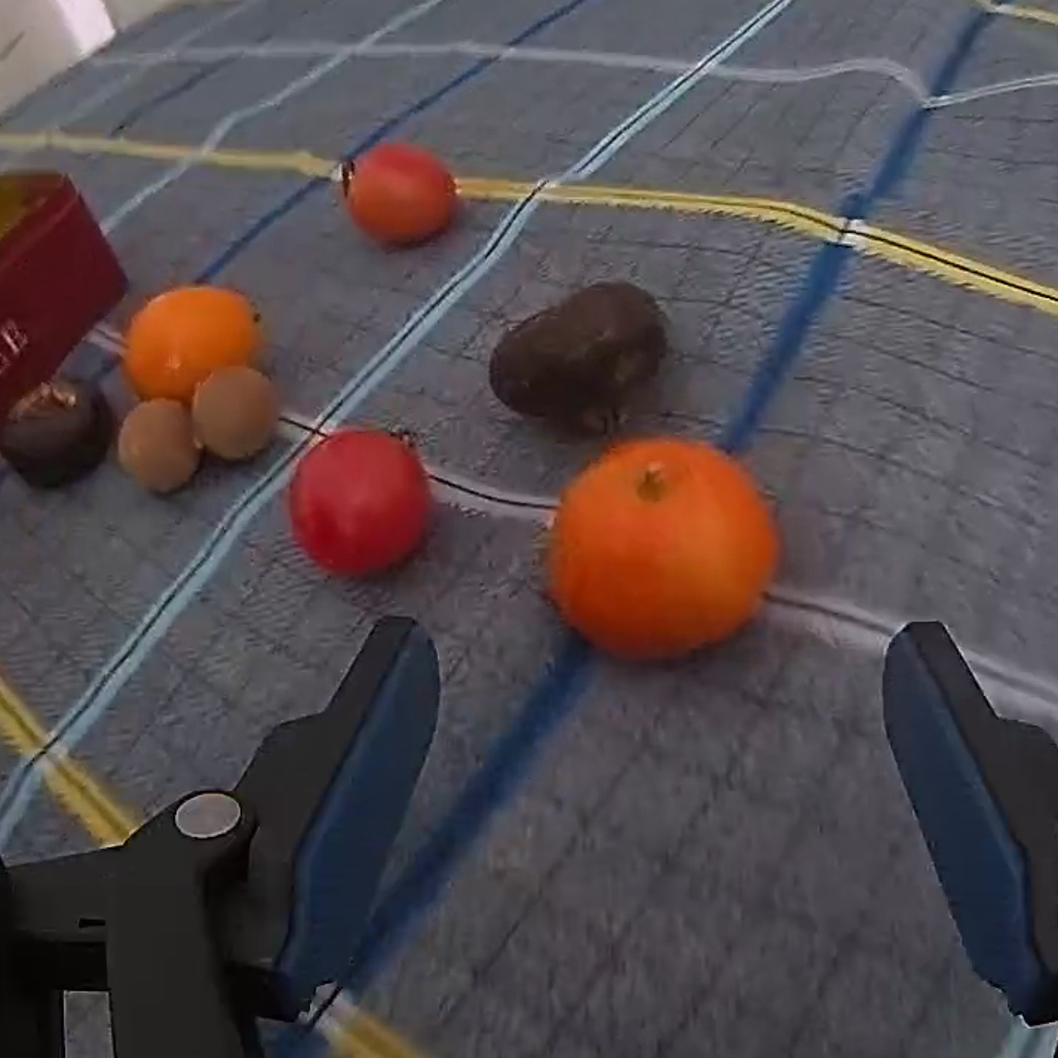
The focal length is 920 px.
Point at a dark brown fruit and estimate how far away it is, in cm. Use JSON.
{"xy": [573, 364], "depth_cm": 19.3}
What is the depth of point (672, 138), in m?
0.311
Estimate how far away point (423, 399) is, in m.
0.231
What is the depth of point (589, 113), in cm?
33.6
